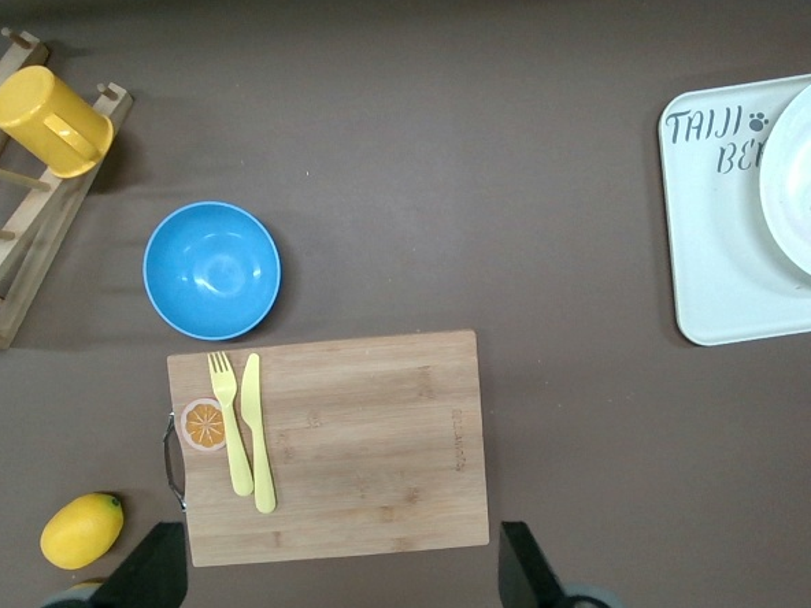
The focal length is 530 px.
Straight-line range from the fingertips to the orange near 203,430: 17.3 inches.
The straight-line distance between the gripper tips and the yellow knife near 252,412 is 16.4 inches.
